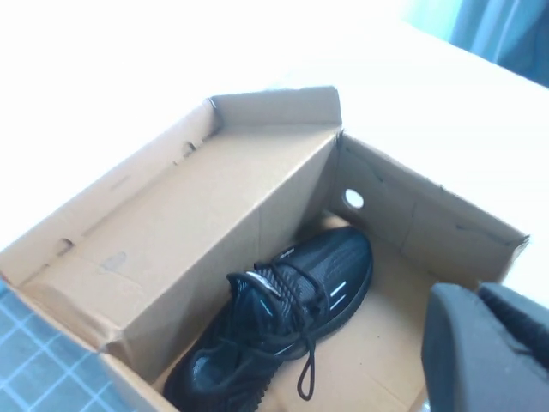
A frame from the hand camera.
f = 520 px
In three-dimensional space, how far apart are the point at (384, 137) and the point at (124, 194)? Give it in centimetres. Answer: 35.5
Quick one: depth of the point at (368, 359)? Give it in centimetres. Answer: 52.7
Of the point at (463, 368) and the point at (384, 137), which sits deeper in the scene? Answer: point at (384, 137)
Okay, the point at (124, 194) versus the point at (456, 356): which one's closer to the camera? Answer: point at (456, 356)
